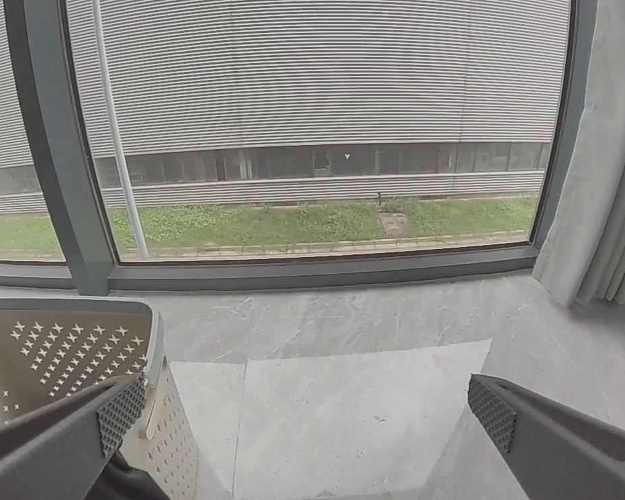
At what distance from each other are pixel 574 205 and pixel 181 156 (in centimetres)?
107.8

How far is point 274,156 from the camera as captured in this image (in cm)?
92.3

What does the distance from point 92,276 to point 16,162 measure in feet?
1.415

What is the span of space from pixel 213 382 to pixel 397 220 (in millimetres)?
690

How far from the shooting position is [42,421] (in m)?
0.068

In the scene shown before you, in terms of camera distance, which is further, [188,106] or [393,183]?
[393,183]

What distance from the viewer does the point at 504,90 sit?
34.04 inches

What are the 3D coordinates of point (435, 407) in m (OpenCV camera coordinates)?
(0.260, 0.339, 0.704)

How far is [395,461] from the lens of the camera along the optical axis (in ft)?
2.000

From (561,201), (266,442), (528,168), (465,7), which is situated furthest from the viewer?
(528,168)

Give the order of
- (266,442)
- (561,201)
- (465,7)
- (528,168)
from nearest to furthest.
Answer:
(266,442)
(465,7)
(561,201)
(528,168)

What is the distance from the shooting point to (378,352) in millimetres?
846

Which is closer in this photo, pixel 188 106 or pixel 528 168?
pixel 188 106

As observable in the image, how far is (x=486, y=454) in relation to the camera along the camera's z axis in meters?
0.601

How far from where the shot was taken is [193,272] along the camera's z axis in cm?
104.4

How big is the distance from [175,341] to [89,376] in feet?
1.070

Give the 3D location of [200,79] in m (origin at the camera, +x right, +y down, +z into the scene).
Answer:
(-0.285, -0.428, 0.794)

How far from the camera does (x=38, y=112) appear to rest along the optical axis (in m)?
0.646

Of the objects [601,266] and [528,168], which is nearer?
[601,266]

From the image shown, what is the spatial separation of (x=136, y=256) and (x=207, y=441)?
66.5cm

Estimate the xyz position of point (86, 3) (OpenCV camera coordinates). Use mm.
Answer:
(-578, -615, 650)

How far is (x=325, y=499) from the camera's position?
0.552 meters

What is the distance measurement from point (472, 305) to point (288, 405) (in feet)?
1.947
